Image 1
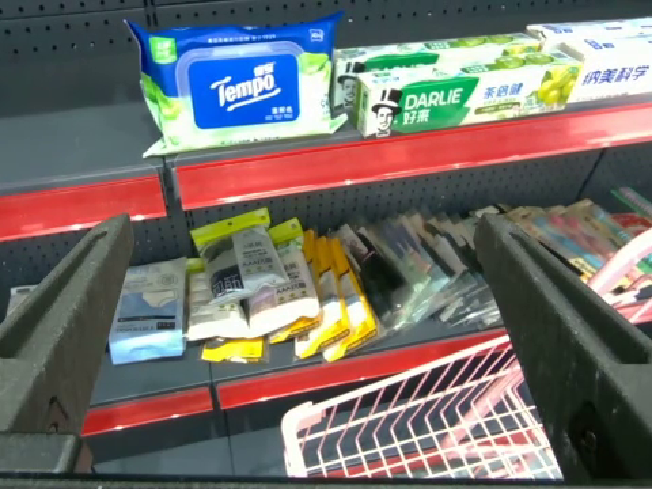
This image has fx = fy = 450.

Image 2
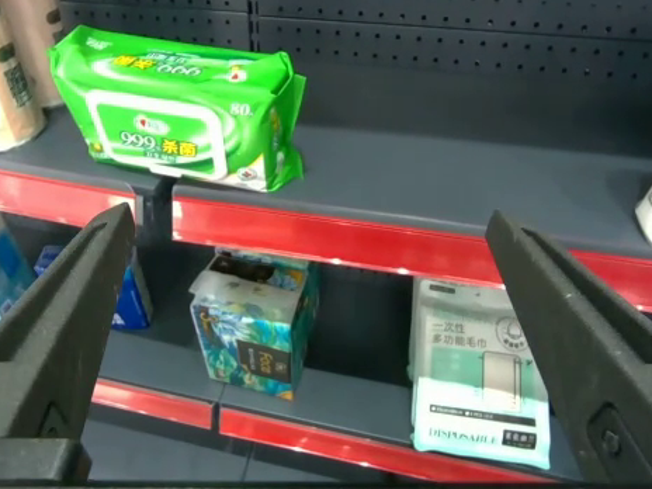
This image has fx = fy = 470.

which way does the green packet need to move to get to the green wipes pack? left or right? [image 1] left
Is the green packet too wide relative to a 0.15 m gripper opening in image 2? nope
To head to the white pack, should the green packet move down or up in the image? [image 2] down
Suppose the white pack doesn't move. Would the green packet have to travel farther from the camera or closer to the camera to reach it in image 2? farther
